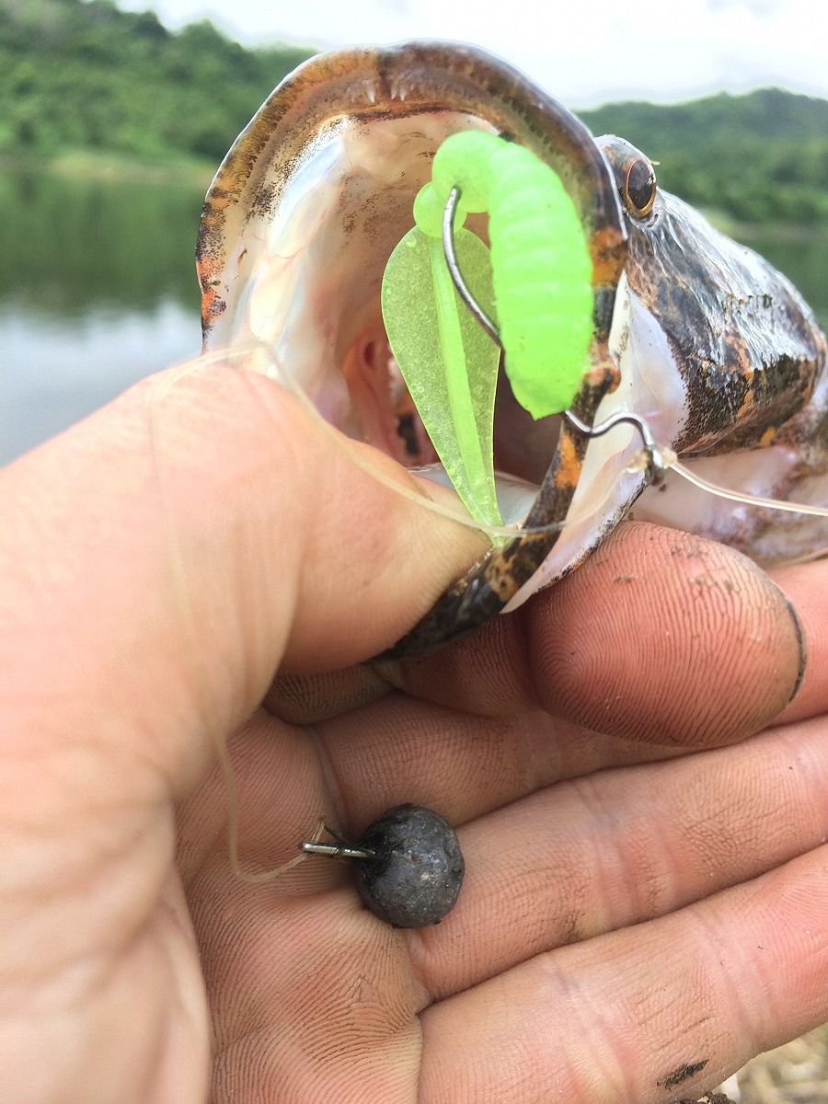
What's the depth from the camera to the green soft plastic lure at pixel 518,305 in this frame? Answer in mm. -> 132 mm, roughly.
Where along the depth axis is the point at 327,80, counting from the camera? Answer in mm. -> Maybe 147 mm.
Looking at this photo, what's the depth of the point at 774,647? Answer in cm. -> That's 17.3 cm.
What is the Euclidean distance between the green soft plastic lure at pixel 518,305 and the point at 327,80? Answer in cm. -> 4.4 cm
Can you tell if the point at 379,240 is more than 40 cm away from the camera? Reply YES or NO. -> NO
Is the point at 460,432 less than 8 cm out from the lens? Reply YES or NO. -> NO
